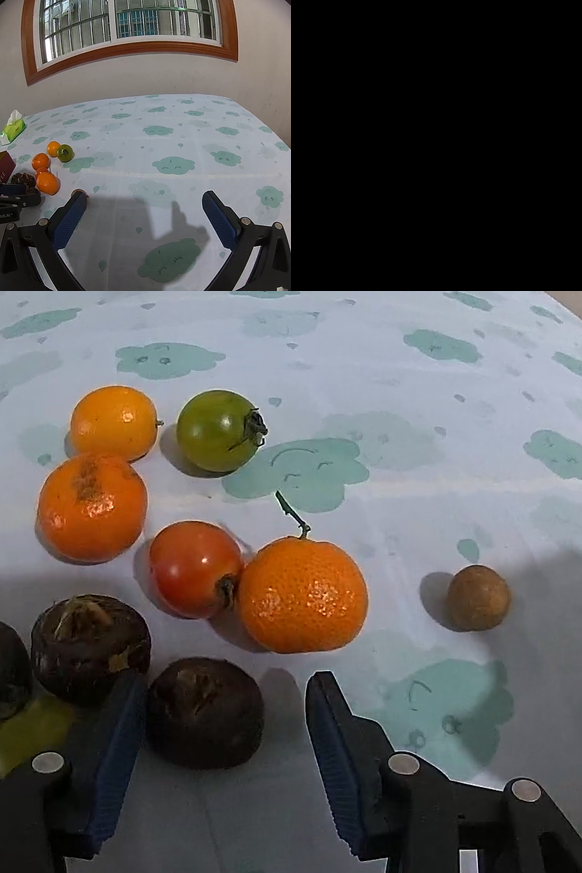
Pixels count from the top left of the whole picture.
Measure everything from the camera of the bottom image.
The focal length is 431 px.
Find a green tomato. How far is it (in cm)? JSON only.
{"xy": [219, 430], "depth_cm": 16.4}
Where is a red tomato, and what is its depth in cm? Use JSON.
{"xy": [197, 570], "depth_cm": 13.1}
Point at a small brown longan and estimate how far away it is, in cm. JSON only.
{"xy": [477, 597], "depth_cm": 13.5}
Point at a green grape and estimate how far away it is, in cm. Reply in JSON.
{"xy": [24, 734], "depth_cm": 10.0}
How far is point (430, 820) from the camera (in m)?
0.057
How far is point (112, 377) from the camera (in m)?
0.230
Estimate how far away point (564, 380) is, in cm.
26.2
